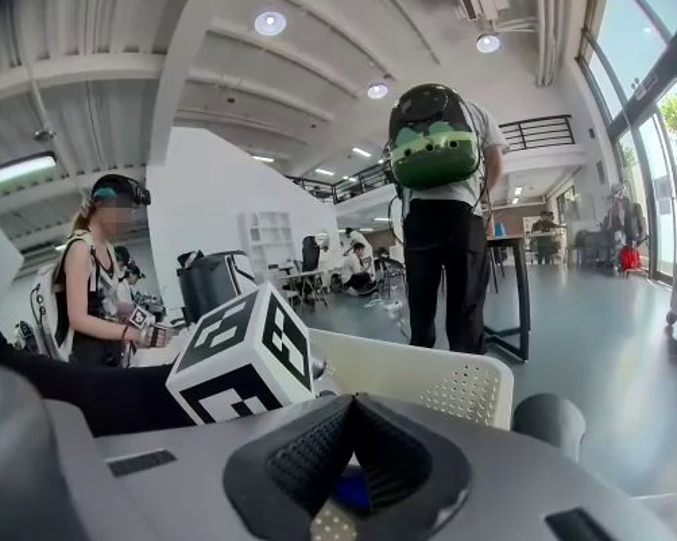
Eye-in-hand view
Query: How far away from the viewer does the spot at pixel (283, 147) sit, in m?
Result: Somewhere near 7.238 meters.
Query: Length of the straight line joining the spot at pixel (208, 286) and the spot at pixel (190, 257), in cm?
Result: Somewhere around 44.8 centimeters.
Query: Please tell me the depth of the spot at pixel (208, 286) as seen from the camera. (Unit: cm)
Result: 208.0 centimeters from the camera.
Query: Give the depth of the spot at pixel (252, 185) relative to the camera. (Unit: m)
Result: 3.619 meters or so.
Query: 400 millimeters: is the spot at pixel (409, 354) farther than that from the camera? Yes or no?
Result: no
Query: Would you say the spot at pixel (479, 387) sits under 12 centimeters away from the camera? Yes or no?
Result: no
